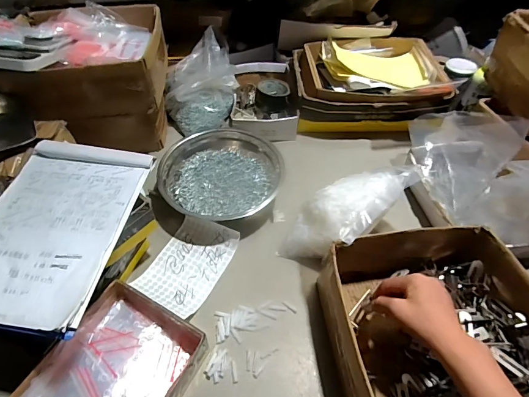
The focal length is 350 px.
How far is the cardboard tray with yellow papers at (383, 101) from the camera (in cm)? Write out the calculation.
Opposite edges: (297, 96), (456, 88)
Real size ≈ 38.9 cm
Size in the image = √((456 − 297)² + (96 − 88)²) = 159 px
Distance = focal length × real size / size in the image = 350 × 38.9 / 159 = 85.6 cm
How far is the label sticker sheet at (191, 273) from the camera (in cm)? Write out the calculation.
Opposite edges: (214, 222), (159, 304)
Real size ≈ 17.9 cm
Size in the image = √((214 − 159)² + (304 − 222)²) = 99 px
Distance = focal length × real size / size in the image = 350 × 17.9 / 99 = 63.3 cm
